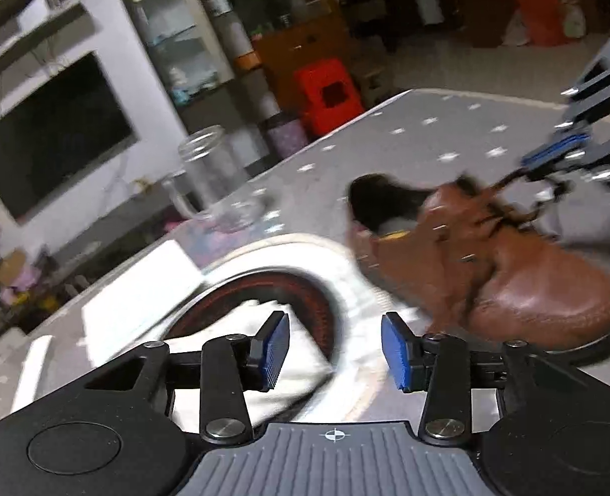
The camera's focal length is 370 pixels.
> Is pixel (59, 7) farther from the camera than pixel (83, 247), or is it the other way around?
Probably pixel (83, 247).
> Give me the range from the camera to pixel (82, 154).
It's roughly 1.98 m from the lens.
> Say how far pixel (82, 154) is from pixel (59, 7).
They're about 0.93 m apart.
> How far is pixel (146, 93) from me, looking through this camera?
Maybe 2.02 m.
